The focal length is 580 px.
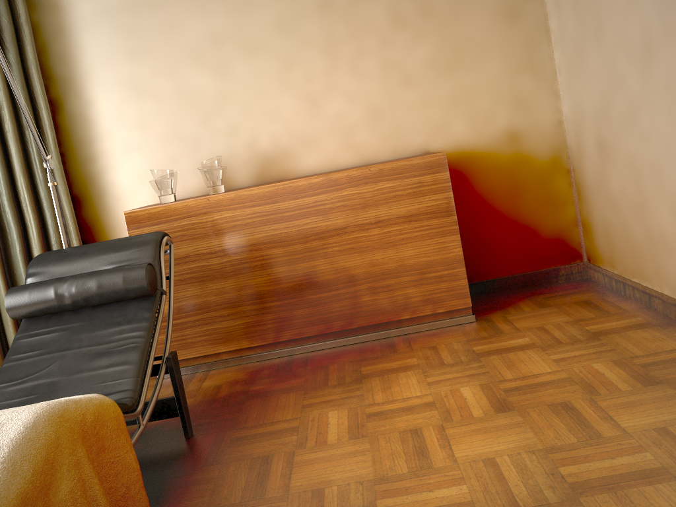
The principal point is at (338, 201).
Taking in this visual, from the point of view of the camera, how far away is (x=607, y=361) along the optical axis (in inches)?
89.5

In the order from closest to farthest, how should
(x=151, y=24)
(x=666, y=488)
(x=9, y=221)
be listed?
(x=666, y=488)
(x=9, y=221)
(x=151, y=24)

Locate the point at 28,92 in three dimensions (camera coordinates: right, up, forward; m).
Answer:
(-1.66, 0.58, 3.11)

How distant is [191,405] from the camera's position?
8.60 feet

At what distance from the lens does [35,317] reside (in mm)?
2322

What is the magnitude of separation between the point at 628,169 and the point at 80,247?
251 cm

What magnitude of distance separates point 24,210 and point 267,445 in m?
1.87

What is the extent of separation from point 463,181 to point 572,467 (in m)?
1.97

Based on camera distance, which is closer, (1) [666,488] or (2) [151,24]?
(1) [666,488]

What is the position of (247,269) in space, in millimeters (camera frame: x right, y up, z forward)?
(-467, -350, 3001)

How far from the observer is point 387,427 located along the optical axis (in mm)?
2068

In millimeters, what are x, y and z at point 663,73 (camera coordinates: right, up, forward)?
(1298, 508, 2323)

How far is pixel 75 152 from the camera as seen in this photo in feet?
11.1

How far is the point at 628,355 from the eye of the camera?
2290 millimetres

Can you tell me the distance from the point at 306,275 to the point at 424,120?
3.76ft

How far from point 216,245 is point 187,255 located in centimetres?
16

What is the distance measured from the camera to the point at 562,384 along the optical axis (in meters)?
2.15

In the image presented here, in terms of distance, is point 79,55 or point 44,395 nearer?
point 44,395

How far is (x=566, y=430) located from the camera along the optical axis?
183 cm

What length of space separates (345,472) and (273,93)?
2169 millimetres

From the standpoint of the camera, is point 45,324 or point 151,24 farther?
point 151,24

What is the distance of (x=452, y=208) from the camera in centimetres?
298

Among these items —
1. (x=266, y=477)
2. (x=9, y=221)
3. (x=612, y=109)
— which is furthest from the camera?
(x=9, y=221)
